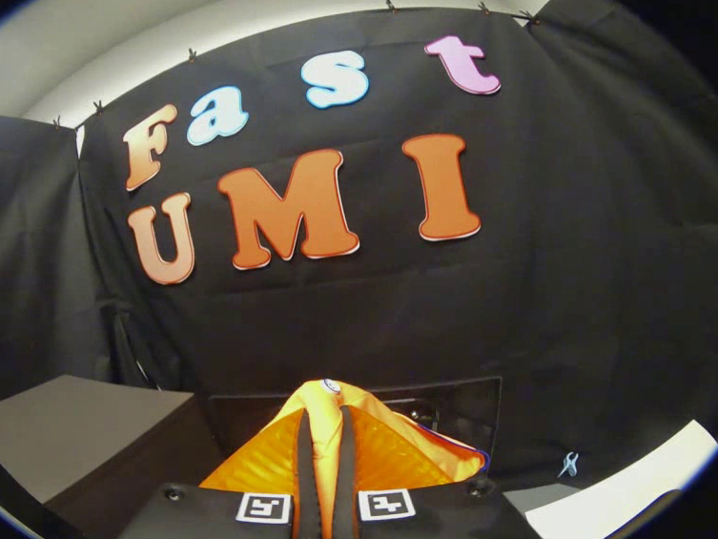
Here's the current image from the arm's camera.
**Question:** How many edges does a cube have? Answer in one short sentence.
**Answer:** A cube has twelve edges.

**Question:** How far do you reckon the black cloth wall near (566, 261) is from pixel (149, 289)?
**Answer:** Around 54.8 in.

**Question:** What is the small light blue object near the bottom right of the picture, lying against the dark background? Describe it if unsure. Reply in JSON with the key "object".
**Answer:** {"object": "a small light blue item that looks like a clip or clothes peg"}

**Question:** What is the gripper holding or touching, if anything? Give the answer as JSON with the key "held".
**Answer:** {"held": "a piece of orange-yellow fabric"}

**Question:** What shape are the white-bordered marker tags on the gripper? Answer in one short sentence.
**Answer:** The marker tags are roughly square.

